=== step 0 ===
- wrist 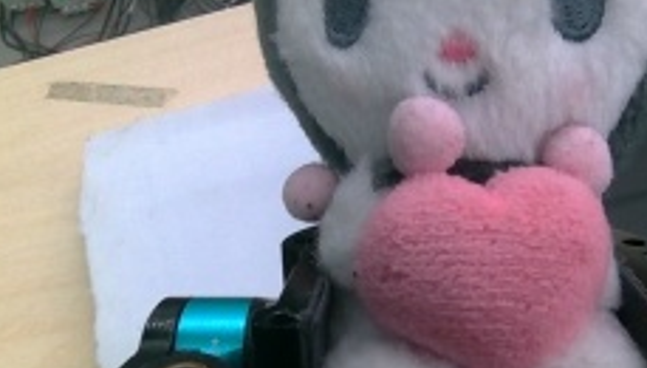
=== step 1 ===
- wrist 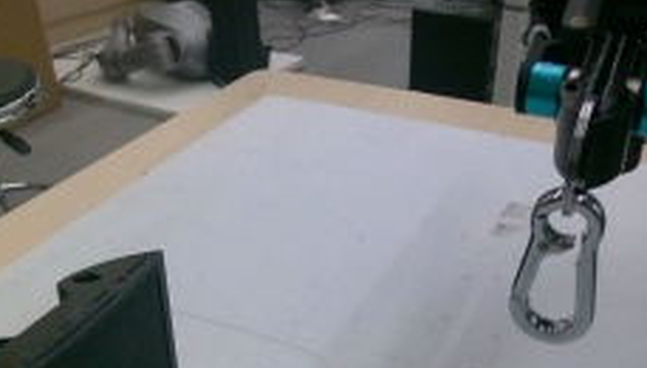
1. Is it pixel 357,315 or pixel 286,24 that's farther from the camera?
Pixel 286,24.
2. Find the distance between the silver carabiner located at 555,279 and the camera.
38.7 centimeters.
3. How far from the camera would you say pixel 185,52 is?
235.1 centimeters.
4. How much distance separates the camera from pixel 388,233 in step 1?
44.1 centimeters.
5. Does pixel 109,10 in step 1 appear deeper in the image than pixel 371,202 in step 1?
Yes.
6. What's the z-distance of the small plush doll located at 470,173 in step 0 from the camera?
8.6 centimeters.
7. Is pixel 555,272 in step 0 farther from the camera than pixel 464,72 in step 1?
No.
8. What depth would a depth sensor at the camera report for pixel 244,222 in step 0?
24.9 centimeters.
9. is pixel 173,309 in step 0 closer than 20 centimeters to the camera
Yes.
